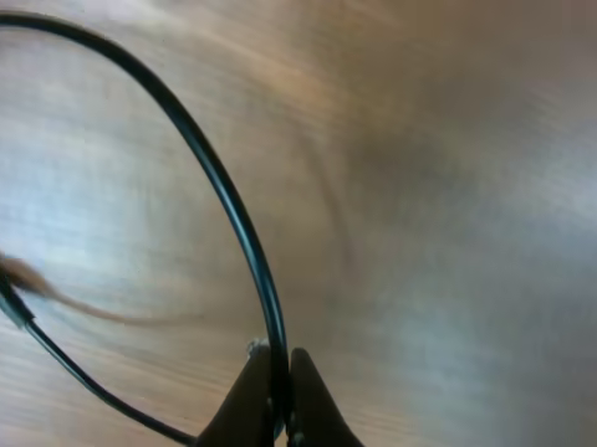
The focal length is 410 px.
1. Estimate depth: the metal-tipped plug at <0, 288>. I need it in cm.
14.7
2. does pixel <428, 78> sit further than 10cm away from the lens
Yes
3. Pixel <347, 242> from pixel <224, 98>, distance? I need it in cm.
6.8
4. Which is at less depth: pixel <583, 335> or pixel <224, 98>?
pixel <224, 98>
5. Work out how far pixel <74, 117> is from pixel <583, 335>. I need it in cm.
22.4
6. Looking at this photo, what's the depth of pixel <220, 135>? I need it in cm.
13.1
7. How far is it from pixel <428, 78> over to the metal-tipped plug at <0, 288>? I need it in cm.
17.0
